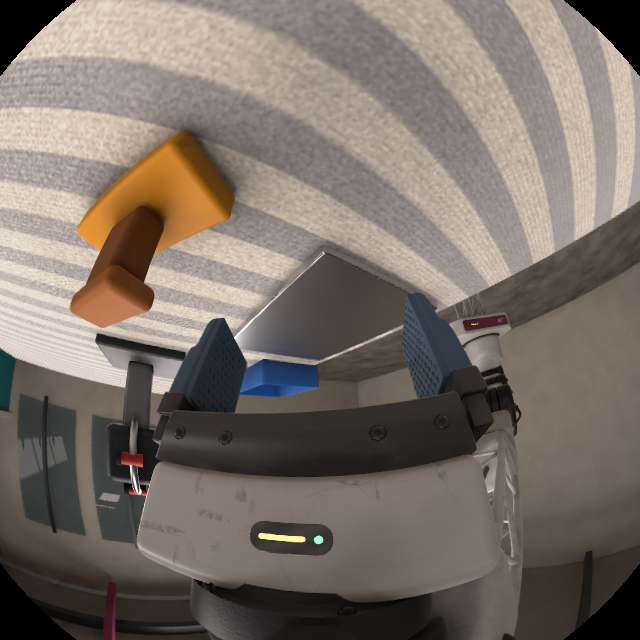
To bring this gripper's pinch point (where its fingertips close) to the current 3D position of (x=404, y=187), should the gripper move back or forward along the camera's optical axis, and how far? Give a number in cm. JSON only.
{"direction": "forward", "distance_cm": 2.8}

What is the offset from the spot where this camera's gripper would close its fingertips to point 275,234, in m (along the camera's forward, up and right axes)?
(0.071, 0.082, -0.037)

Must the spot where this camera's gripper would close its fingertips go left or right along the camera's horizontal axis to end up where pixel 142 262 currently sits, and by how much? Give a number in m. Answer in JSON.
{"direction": "left", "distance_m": 0.105}

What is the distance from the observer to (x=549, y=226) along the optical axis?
0.578ft

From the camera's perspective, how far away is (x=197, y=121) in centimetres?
9.8

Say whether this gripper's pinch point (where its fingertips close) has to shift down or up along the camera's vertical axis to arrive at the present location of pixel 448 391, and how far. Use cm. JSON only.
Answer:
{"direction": "down", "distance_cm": 1.8}

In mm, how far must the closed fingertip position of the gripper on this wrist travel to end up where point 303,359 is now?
450

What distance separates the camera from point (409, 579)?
0.026m

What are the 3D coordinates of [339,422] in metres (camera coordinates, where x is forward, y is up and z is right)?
(0.062, -0.028, 0.005)

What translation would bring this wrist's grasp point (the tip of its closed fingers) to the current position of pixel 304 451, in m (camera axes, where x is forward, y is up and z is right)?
(-0.075, -0.027, -0.002)

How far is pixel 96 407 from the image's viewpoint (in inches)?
94.90

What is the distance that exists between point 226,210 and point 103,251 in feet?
0.293

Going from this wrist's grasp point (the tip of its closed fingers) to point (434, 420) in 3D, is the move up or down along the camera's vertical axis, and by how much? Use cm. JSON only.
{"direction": "down", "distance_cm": 2.0}

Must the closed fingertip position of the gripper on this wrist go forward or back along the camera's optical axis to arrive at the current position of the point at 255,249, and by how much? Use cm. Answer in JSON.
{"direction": "forward", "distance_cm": 8.6}

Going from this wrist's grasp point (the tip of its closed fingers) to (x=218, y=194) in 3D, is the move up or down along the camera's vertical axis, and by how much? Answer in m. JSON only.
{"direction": "up", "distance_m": 0.088}

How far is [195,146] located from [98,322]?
128mm

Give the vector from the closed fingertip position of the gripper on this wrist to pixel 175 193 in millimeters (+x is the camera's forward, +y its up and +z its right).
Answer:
(-13, 86, -88)

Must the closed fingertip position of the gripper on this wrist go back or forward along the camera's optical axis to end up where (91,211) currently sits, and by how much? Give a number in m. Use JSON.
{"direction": "back", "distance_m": 0.021}

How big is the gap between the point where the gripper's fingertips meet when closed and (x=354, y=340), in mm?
311

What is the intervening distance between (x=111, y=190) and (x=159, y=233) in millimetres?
51
